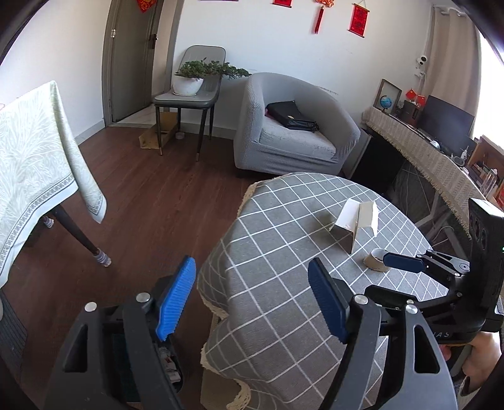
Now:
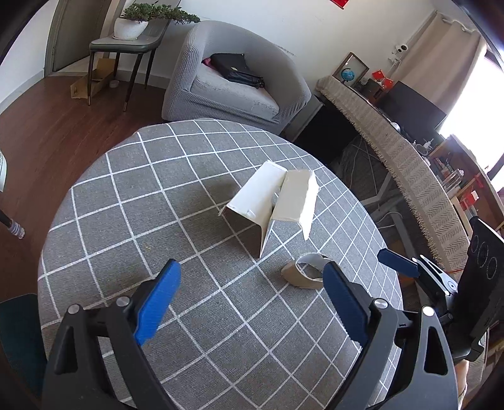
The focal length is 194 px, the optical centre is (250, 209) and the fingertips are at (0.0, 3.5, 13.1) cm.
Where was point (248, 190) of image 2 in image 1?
[343, 215]
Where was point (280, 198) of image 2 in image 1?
[360, 218]
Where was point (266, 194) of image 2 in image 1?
[352, 217]
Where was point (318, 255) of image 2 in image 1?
[383, 251]
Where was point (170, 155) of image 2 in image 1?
[291, 199]
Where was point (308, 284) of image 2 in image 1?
[379, 267]
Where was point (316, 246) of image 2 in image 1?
[381, 248]
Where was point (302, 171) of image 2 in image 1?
[369, 202]
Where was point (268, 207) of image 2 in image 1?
[355, 224]
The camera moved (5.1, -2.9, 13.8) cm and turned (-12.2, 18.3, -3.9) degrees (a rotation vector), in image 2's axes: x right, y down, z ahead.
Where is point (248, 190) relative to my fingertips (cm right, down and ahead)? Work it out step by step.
Match in image 1: (343, 215)
Lens distortion: too large to triangulate
Depth ≈ 15.7 cm
Right of the camera = (x - centre x) * depth / focal length = (248 - 250) * 15.7 / 194 = -0.2 cm
Down from the camera = (y - centre y) * depth / focal length = (190 - 209) * 15.7 / 194 = -1.5 cm
Offset = (right, down, depth) - fingertips = (-0.2, -1.5, 15.7) - (0.0, 3.5, 13.1) = (-0.2, -5.0, 2.6) cm
Between the fingers? no
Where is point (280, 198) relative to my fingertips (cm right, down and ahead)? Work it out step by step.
Match in image 1: (360, 218)
Lens distortion: too large to triangulate
Depth ≈ 15.4 cm
Right of the camera = (x - centre x) * depth / focal length = (280 - 250) * 15.4 / 194 = 2.4 cm
Down from the camera = (y - centre y) * depth / focal length = (198 - 209) * 15.4 / 194 = -0.9 cm
Offset = (right, down, depth) - fingertips = (2.4, -0.9, 15.4) - (0.0, 3.5, 13.1) = (2.4, -4.4, 2.3) cm
Between the fingers? no
